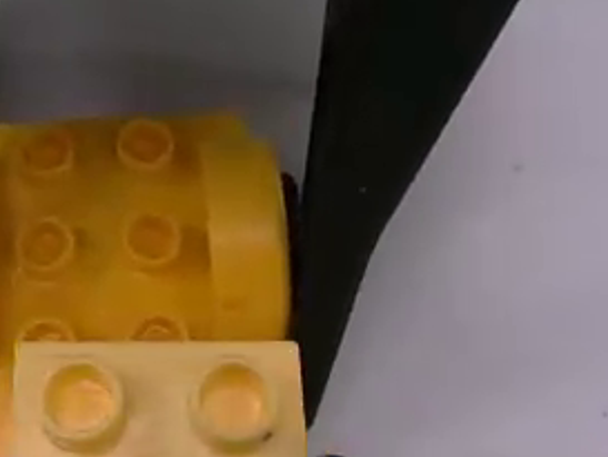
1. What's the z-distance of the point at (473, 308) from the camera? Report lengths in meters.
about 0.160 m
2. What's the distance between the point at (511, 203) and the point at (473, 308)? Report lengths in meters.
about 0.022 m
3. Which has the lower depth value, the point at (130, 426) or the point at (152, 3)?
the point at (130, 426)
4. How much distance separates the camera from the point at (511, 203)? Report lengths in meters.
about 0.169 m
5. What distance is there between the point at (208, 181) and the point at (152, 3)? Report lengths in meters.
about 0.067 m
